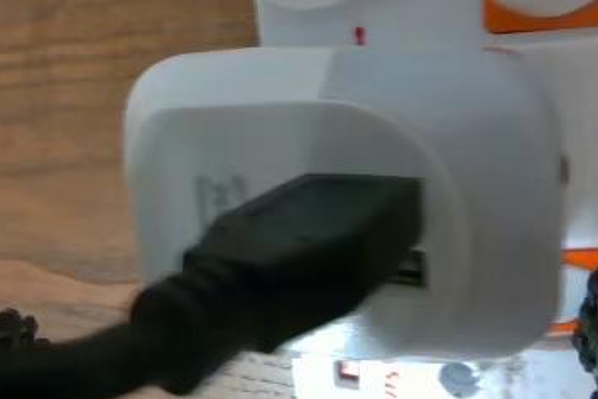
- gap fingertips the rounded white adapter at pixel (247, 117) (cm): 4.3
